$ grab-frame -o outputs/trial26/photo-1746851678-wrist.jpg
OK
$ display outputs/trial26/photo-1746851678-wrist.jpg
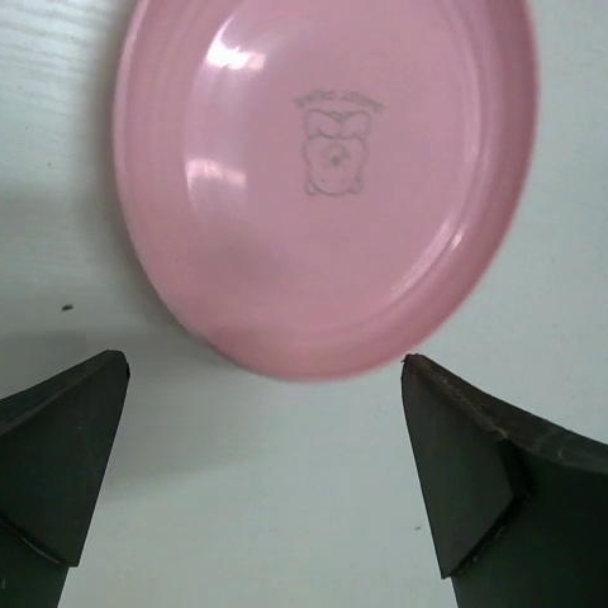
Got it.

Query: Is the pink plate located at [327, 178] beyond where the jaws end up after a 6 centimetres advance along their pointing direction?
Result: yes
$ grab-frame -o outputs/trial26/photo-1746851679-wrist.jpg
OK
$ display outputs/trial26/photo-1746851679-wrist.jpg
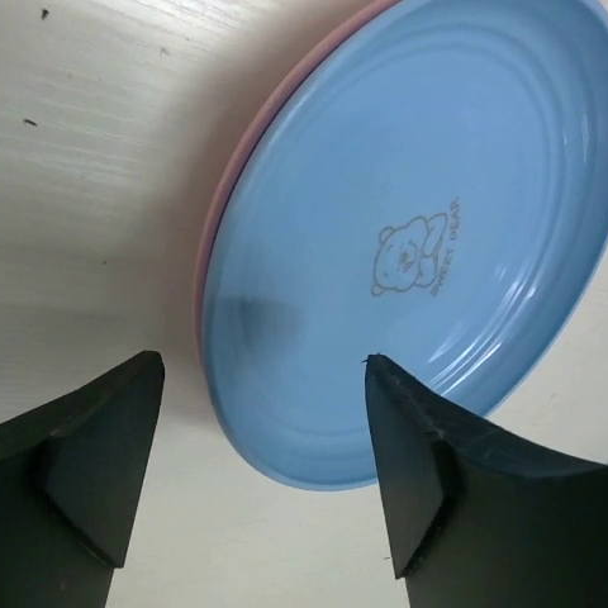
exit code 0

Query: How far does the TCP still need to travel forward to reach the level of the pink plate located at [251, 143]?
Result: about 3.4 centimetres
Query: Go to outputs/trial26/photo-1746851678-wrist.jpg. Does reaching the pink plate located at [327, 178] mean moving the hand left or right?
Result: right
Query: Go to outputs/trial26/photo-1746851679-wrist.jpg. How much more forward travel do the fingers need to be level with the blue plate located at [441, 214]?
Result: about 7.7 centimetres
